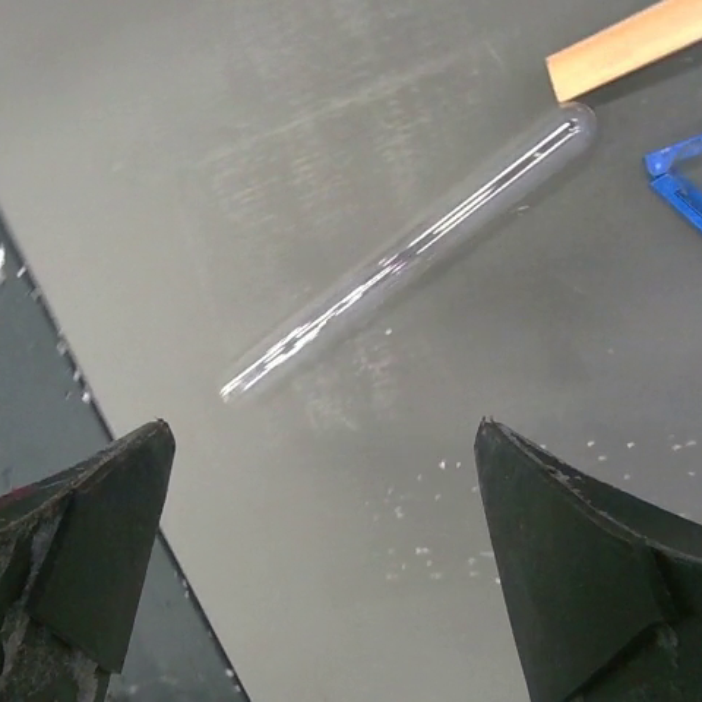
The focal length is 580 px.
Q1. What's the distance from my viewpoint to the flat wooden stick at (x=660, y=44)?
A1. 5.7 in

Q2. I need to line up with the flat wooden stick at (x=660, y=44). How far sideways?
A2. right 3.4 in

